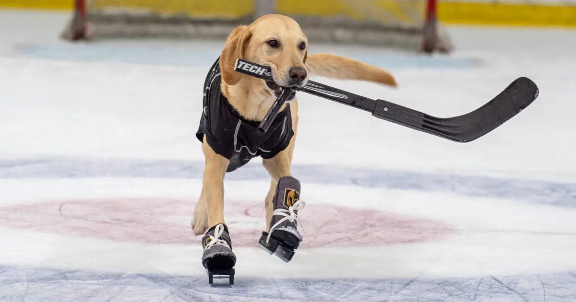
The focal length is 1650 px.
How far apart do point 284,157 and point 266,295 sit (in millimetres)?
795

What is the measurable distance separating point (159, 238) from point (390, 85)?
3.24ft

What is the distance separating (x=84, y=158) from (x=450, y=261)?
10.2 ft

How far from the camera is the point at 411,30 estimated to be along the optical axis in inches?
632

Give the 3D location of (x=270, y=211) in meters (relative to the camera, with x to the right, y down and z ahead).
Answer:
(-0.06, 0.21, 5.63)

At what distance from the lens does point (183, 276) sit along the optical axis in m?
4.81

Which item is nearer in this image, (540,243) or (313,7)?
(540,243)

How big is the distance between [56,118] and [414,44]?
691 centimetres

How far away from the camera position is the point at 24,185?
22.5 ft

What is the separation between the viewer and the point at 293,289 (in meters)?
4.62

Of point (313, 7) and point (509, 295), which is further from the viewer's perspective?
point (313, 7)

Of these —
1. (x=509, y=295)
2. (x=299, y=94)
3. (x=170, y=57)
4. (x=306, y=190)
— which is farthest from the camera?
(x=170, y=57)

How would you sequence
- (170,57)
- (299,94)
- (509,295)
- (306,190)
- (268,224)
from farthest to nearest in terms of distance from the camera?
1. (170,57)
2. (299,94)
3. (306,190)
4. (268,224)
5. (509,295)

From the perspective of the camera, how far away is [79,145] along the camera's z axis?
852cm

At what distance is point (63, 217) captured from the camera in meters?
6.01

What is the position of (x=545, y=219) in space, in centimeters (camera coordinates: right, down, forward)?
(98, 26, 630)

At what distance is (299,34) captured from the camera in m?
4.81

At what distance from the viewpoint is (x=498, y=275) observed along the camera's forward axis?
196 inches

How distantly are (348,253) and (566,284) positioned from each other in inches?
33.2

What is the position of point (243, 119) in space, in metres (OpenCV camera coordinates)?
(-0.13, -0.09, 4.93)

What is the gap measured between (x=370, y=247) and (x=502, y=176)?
93.4 inches

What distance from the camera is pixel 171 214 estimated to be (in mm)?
6215
